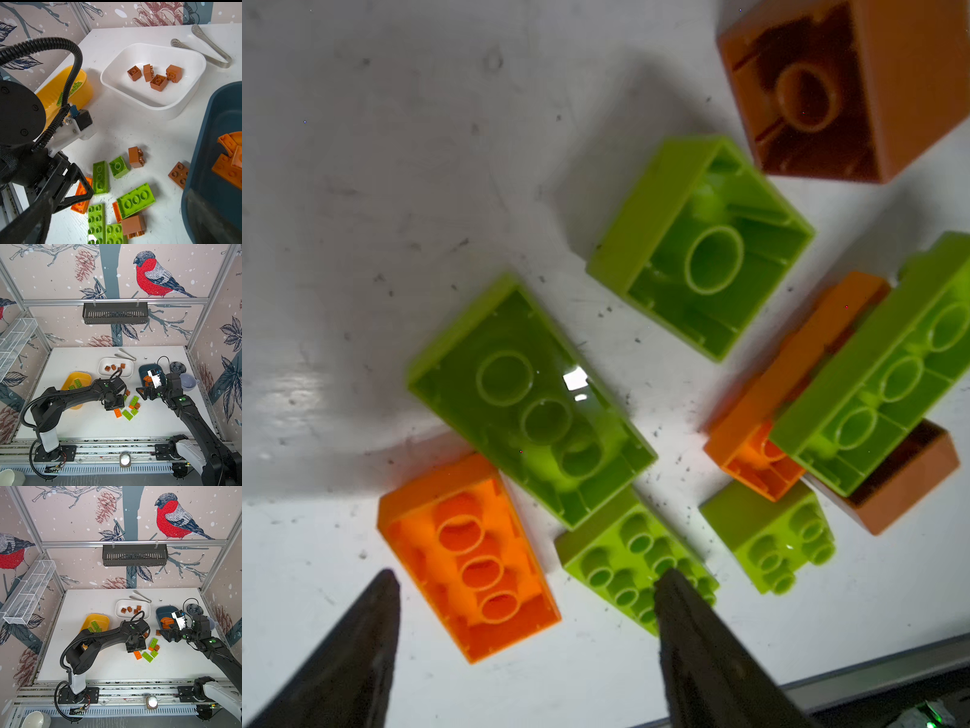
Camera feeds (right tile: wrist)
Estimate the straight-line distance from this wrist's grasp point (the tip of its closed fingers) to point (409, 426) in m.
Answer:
0.046

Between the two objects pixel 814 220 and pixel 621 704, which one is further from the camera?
pixel 621 704

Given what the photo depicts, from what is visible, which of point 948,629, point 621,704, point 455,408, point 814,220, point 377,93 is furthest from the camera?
point 948,629

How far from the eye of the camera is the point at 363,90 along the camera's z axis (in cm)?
6.7

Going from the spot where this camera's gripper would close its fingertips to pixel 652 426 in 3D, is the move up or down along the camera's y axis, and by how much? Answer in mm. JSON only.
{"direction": "up", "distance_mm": 31}

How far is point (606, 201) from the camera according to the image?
9.6 centimetres

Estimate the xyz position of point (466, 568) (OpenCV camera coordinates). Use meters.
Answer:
(-0.041, 0.056, 0.115)

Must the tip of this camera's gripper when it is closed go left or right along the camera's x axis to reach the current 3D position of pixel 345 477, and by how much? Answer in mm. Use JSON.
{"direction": "left", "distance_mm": 48}

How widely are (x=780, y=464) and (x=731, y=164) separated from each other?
0.098m

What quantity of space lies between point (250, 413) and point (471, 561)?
0.066 metres

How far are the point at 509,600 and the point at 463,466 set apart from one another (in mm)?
50

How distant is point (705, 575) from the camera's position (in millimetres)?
161

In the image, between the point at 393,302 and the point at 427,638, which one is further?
the point at 427,638

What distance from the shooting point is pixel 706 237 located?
0.090 metres

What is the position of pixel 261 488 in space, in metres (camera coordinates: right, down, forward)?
(-0.086, 0.029, 0.088)

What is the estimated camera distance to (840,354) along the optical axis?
0.121 meters

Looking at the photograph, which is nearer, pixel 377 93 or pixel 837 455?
pixel 377 93

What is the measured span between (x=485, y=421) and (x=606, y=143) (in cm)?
6.5

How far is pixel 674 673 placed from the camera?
90 millimetres

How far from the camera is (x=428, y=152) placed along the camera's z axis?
76 millimetres

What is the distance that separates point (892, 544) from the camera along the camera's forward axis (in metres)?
0.228

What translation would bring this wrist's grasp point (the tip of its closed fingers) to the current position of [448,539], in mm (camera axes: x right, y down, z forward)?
(-23, -5, 12)

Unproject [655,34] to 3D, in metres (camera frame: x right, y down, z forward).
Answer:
(0.009, -0.063, 0.086)

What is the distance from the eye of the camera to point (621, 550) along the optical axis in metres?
0.136

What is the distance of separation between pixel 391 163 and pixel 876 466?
5.89 inches

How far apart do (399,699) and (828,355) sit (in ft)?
0.585

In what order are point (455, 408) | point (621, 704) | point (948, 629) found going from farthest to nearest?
point (948, 629), point (621, 704), point (455, 408)
